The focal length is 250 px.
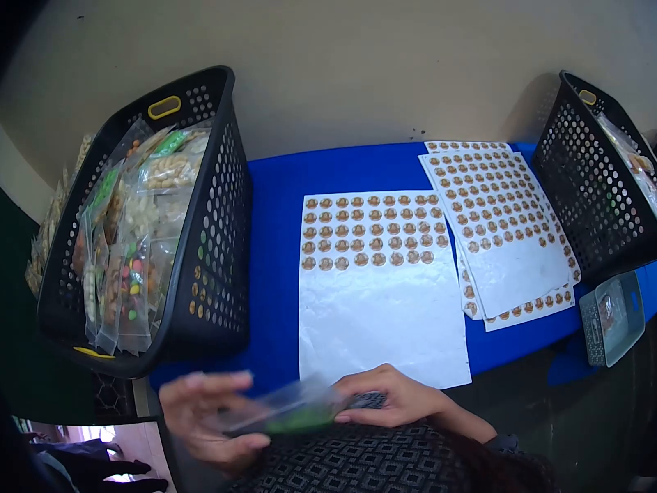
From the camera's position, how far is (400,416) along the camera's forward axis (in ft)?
0.638

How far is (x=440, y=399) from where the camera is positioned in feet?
0.705

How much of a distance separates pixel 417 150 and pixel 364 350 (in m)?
0.558

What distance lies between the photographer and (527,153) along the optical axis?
614 millimetres

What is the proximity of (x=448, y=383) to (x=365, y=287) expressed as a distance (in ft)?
0.895

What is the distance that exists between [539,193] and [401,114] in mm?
494

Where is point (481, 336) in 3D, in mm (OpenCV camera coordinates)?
(323, 198, 442)

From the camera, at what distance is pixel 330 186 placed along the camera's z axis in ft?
2.112

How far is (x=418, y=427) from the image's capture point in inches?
8.73

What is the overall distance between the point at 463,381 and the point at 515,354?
0.144 meters

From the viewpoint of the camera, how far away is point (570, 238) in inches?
17.18

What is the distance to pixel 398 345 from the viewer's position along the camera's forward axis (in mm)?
467

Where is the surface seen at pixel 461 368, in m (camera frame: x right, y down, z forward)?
(0.264, 0.254, 0.419)

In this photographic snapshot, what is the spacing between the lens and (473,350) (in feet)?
1.414

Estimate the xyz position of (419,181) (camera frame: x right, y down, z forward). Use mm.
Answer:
(239, -171, 621)

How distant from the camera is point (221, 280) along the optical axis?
1.130 ft

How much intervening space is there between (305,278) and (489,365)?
0.451 metres

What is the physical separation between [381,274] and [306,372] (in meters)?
0.260
